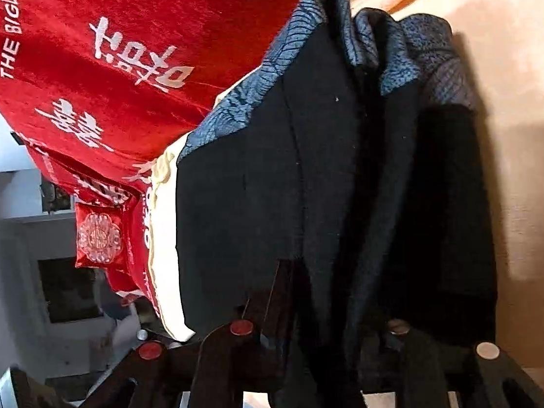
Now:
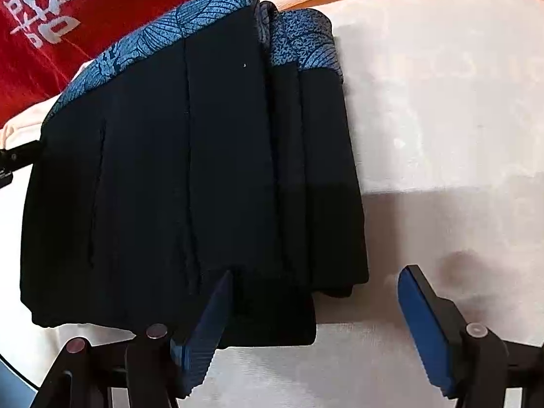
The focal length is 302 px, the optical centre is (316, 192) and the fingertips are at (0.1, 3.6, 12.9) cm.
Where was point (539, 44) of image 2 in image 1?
out of view
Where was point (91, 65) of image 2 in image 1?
[219, 109]
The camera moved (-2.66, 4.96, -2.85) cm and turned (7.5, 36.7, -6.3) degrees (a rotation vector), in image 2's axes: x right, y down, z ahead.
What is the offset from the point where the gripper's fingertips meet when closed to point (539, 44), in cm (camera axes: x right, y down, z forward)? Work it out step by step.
In image 1: out of view, so can't triangulate
Depth ~ 16.3 cm
Right of the camera ~ 17.2 cm
Down from the camera ~ -11.5 cm
From the fingertips = (right, down, depth) - fingertips = (17.2, -11.5, 16.3) - (0.1, 3.6, 12.9) = (17.1, -15.1, 3.4) cm
Between the fingers? no
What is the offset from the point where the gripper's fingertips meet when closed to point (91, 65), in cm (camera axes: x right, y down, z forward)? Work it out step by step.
In image 1: (219, 109)
Lens distortion: too large to triangulate
Depth ~ 16.5 cm
Right of the camera ~ -17.1 cm
Down from the camera ~ -9.6 cm
From the fingertips = (right, down, depth) - fingertips = (-17.1, -9.6, 16.5) - (0.1, 3.6, 12.9) = (-17.2, -13.2, 3.6) cm
Between the fingers? no
